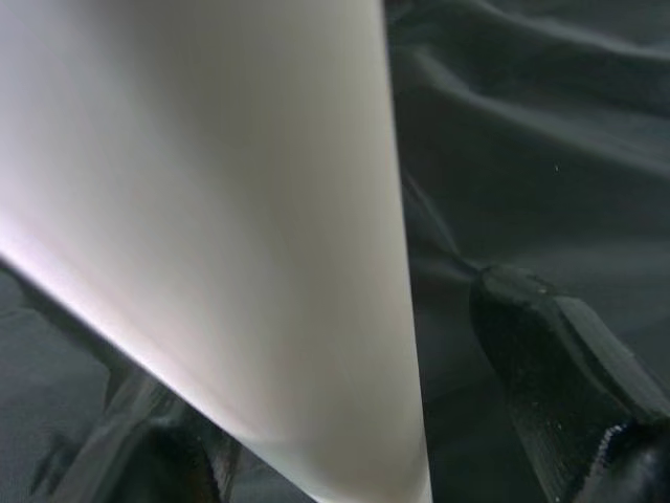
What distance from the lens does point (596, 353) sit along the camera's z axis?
6.1 centimetres

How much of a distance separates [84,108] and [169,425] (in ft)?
0.13

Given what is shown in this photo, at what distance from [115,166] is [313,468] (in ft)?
0.17

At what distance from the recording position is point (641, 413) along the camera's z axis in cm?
5.4

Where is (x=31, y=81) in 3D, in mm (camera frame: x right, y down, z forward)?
(-32, -18, 45)

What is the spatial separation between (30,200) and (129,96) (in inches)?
0.90

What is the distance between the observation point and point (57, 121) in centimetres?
4.6

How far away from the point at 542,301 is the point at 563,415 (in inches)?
0.70

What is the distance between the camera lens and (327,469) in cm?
6.5

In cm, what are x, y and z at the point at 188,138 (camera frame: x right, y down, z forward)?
(-1.6, -1.2, 4.7)

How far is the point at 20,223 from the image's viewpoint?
0.207 feet

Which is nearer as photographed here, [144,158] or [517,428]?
[144,158]

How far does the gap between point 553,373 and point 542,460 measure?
0.01 meters

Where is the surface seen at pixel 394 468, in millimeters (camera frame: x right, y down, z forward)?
(9, 35, 68)

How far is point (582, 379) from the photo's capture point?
61mm

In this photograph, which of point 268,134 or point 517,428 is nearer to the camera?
point 268,134

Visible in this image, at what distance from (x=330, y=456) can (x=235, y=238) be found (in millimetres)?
36

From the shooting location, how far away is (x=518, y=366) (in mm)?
75

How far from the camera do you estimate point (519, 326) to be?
0.07 metres

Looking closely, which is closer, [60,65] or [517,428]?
[60,65]

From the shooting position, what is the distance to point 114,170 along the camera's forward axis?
1.88 inches
